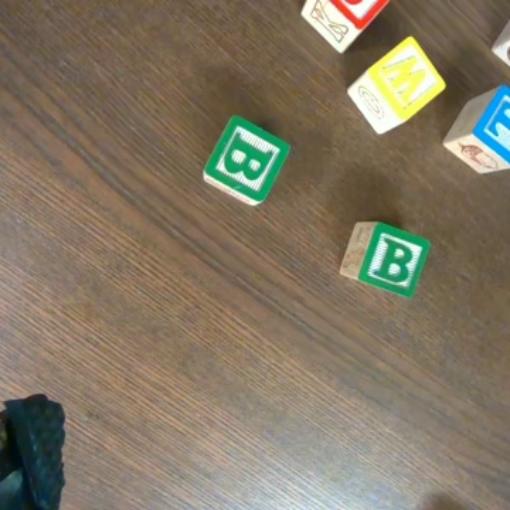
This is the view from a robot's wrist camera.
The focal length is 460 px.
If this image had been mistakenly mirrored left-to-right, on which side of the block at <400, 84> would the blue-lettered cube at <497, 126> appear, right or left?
left

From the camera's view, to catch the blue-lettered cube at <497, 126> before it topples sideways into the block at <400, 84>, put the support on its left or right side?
left

